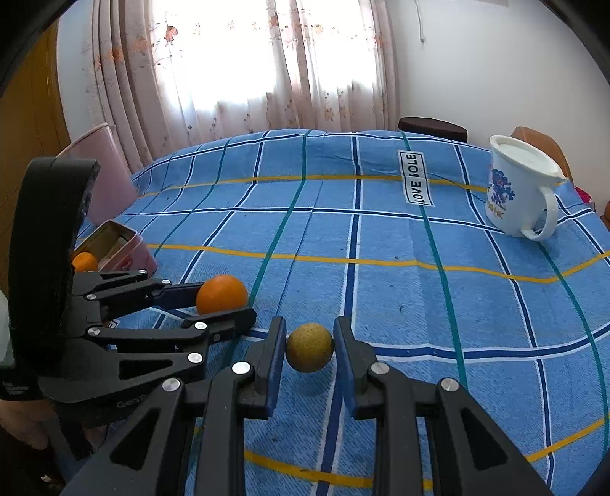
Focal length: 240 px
- z offset the surface at (375, 112) from the surface at (270, 261): 149 centimeters.
- viewer distance to the surface at (259, 458): 9 centimeters.
- depth of the surface at (182, 111): 82 centimeters.
